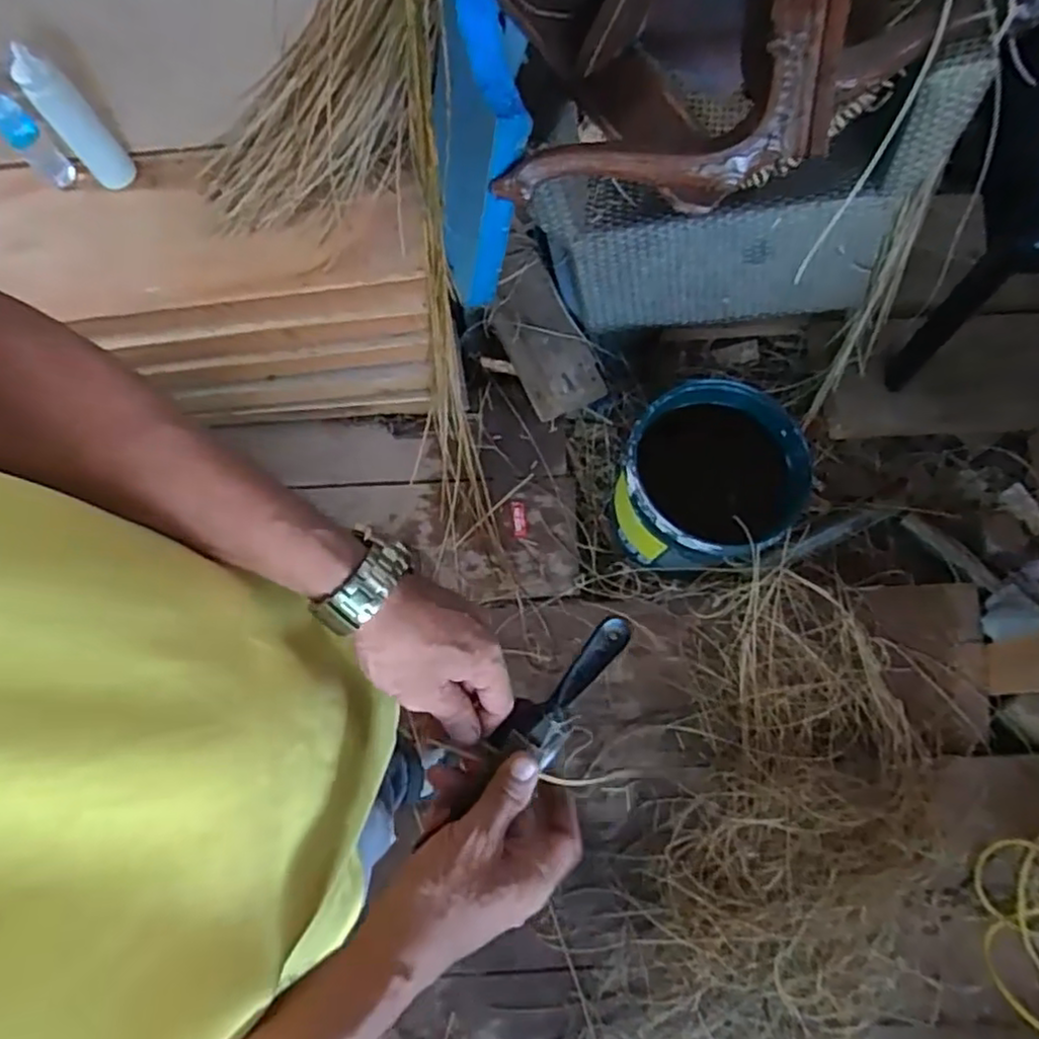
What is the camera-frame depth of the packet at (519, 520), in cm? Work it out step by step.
Edge pixels: (517, 501), (522, 538)
Real size across the line of sight ≈ 7.4 cm
Size in pixels = √((522 − 517)² + (538 − 501)²) = 37 px
Focal length ≈ 690 px
Distance from the camera = focal length × real size ÷ size in pixels = 690 × 7.4 ÷ 37 = 138.0 cm
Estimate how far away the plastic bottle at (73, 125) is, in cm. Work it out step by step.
Edge pixels: (11, 43), (130, 185)
Real size across the line of sight ≈ 30.8 cm
Size in pixels = √((130 − 11)² + (185 − 43)²) = 185 px
Distance from the camera = focal length × real size ÷ size in pixels = 690 × 30.8 ÷ 185 = 114.9 cm
